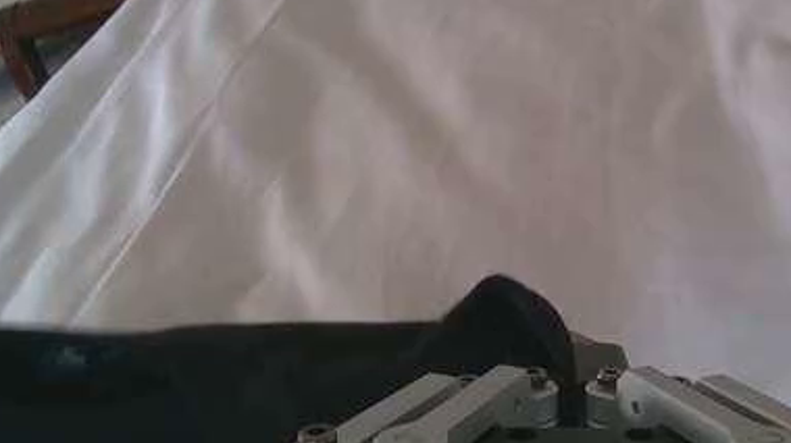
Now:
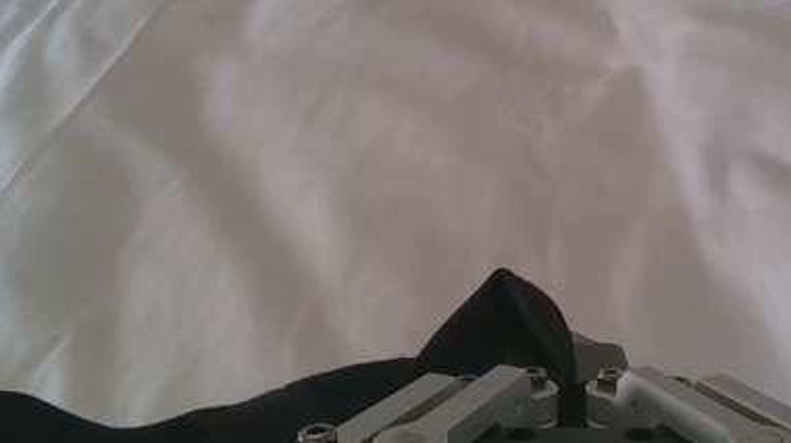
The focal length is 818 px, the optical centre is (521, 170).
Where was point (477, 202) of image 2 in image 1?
[565, 77]
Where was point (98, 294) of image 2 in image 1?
[299, 147]
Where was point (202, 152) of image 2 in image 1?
[364, 53]
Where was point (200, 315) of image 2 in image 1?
[370, 156]
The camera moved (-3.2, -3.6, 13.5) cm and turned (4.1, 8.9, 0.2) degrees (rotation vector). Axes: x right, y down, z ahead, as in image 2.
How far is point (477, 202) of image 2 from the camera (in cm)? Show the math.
Same point in image 1: (565, 77)
Lens distortion: small
Without the rotation = (565, 77) rotated by (-4.1, -8.9, -0.2) degrees = (437, 136)
Shift in y = 136 − 202 = -66 px
Pixels from centre = 136 − 170 = -34 px
Depth = (focal length × move down − pixels from centre × move ahead) ÷ shift = (818 × (-3.6) − (-34) × 13.5) ÷ (-66) = (-2944.8 − (-459)) ÷ (-66) = -2485.8 ÷ (-66) = 37.7 cm
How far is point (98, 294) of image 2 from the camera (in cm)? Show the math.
Same point in image 1: (299, 147)
Lens distortion: small
Without the rotation = (299, 147) rotated by (-4.1, -8.9, -0.2) degrees = (155, 207)
Shift in y = 207 − 294 = -87 px
Pixels from centre = 207 − 170 = 37 px
Depth = (focal length × move down − pixels from centre × move ahead) ÷ shift = (818 × (-3.6) − 37 × 13.5) ÷ (-87) = (-2944.8 − 499.5) ÷ (-87) = -3444.3 ÷ (-87) = 39.6 cm
